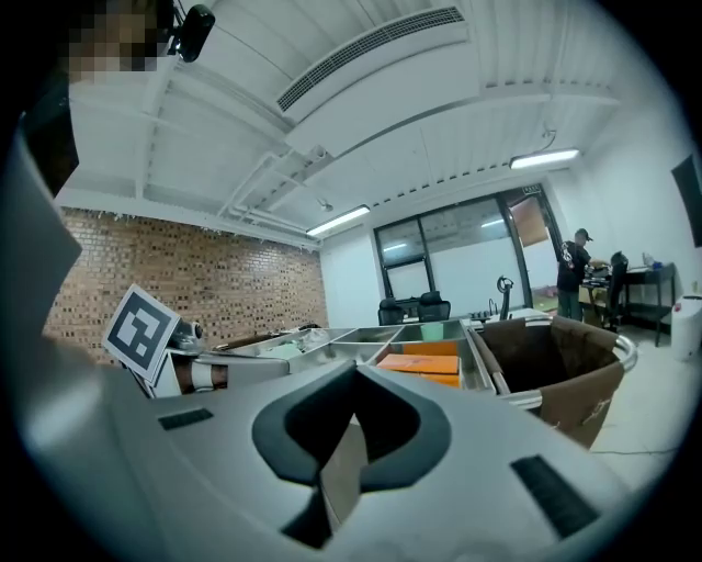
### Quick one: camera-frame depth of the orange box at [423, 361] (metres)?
0.263

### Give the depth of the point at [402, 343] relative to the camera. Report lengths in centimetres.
40.8

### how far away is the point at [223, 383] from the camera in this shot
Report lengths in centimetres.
11.6

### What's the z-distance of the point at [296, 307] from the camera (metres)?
3.078

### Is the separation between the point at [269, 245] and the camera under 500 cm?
Yes

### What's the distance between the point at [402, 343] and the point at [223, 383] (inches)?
15.5

